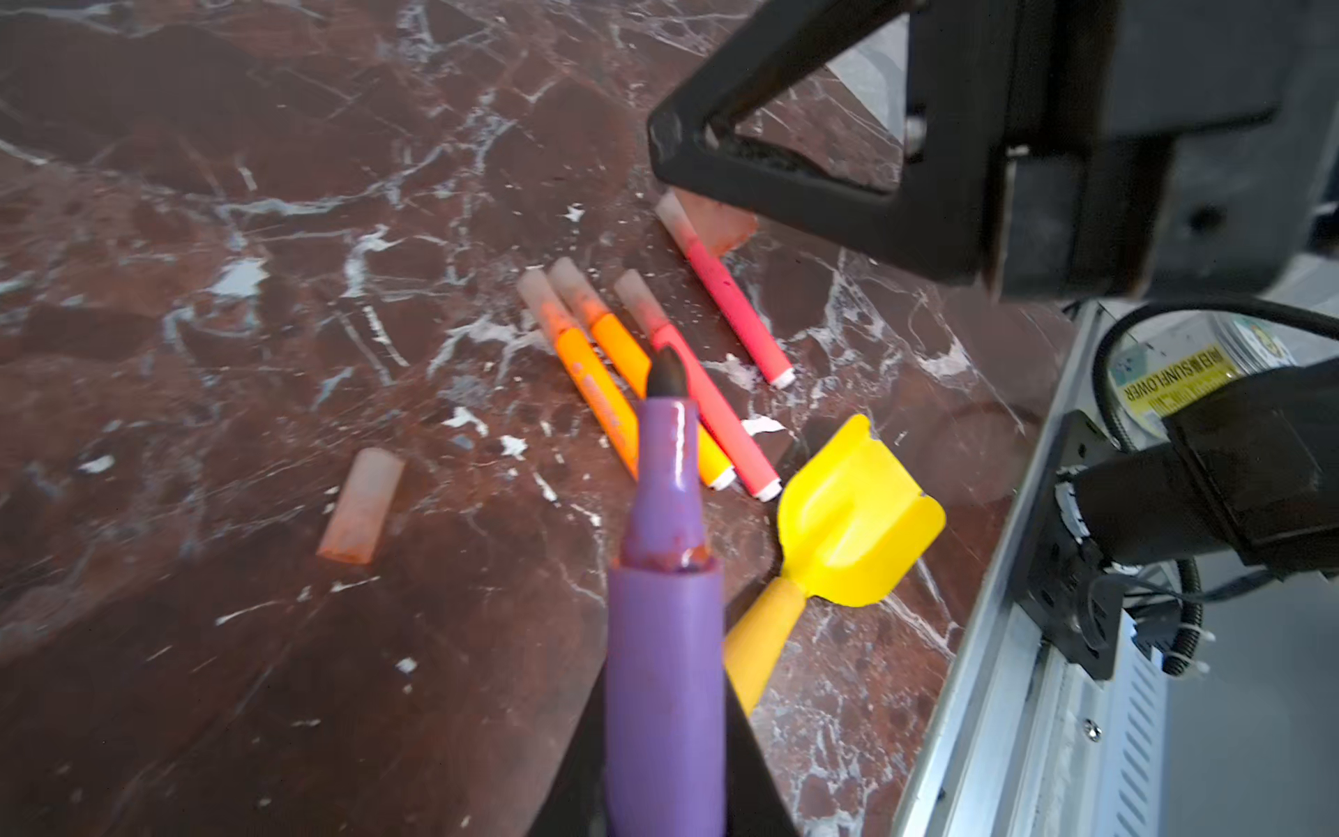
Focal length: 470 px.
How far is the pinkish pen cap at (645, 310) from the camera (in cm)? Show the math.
Real size ≈ 3.5 cm
Endpoints: (622, 276), (659, 329)
Apparent size = √((659 − 622)² + (329 − 276)²) = 65 px
Depth = focal length × real size ÷ apparent size = 470 × 3.5 ÷ 65 = 25.3 cm
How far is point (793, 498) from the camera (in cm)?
23.5
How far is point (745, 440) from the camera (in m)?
0.23
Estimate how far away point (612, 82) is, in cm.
34.5
